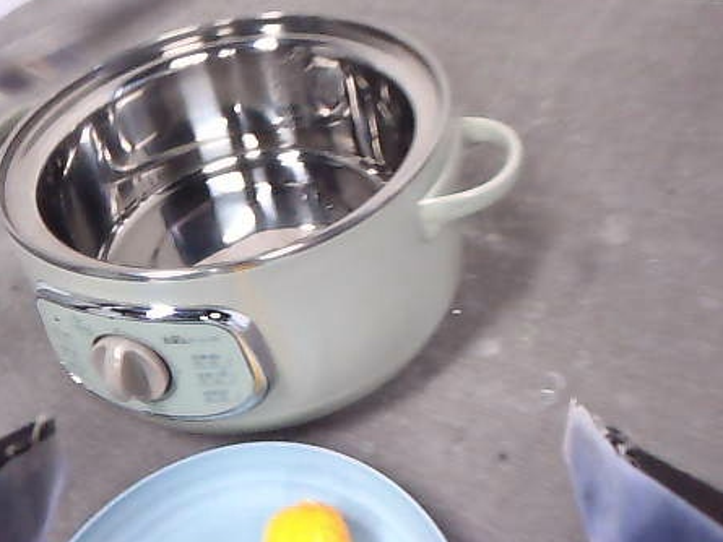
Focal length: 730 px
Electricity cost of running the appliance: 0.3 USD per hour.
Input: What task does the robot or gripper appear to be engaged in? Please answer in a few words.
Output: Possibly moving food between plate and pot
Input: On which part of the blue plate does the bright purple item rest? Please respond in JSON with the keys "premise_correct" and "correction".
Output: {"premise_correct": false, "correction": "The item on the blue plate is yellow-orange, not purple."}
Input: Is the steamer @ 338,317 more in the foreground than the point at 608,67?
Output: yes
Input: Pick the nearer of the point at 458,21 and the point at 327,164.
Output: the point at 327,164
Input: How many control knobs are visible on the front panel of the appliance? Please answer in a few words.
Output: One knob
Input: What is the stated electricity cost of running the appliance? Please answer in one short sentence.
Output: The stated electricity cost is 0.3 USD per hour.
